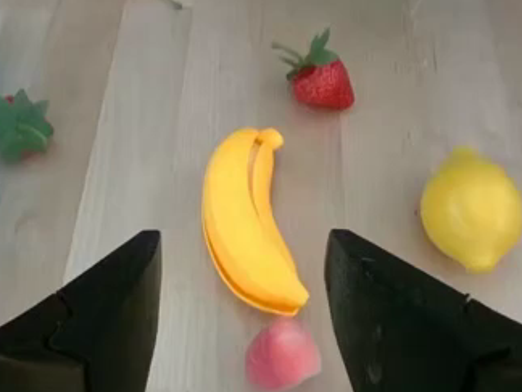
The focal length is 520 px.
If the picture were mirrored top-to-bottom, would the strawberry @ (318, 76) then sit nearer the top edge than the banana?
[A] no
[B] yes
A
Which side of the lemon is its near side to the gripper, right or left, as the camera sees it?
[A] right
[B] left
B
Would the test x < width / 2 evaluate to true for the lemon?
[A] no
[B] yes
A
